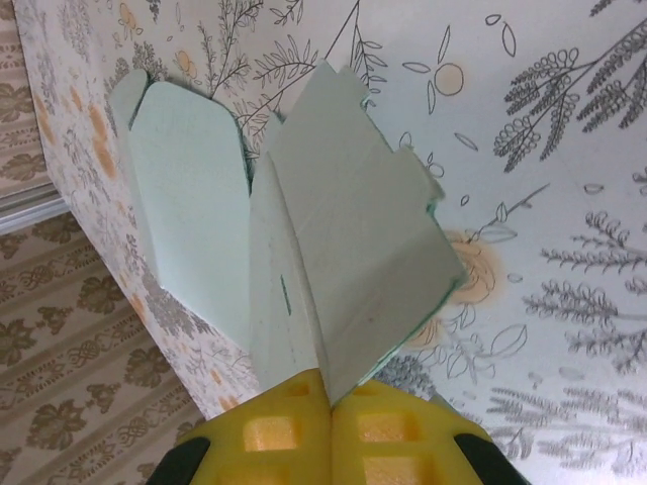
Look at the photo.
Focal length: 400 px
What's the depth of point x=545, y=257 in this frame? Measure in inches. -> 4.6 inches
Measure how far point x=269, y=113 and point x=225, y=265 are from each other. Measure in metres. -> 0.120 metres
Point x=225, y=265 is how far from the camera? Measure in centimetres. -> 26.2 centimetres
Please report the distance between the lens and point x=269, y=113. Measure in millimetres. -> 176 millimetres
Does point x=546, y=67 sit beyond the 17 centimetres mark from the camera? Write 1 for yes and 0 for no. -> 0
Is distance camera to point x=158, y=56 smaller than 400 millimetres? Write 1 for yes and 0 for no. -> 1
